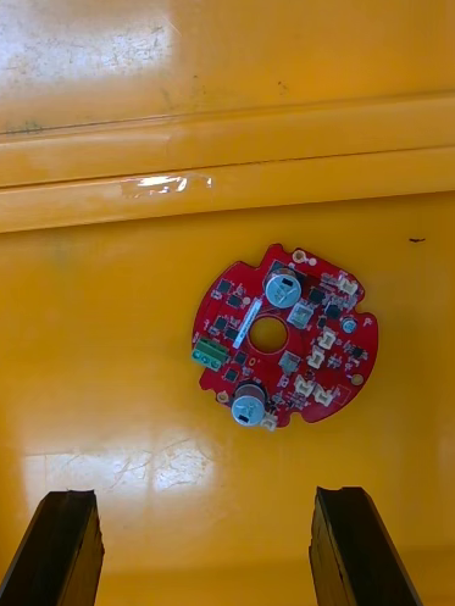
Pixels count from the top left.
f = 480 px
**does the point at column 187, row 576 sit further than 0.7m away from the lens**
Nope

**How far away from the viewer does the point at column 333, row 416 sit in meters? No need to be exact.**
0.27m

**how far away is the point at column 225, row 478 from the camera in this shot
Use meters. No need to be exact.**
0.28m

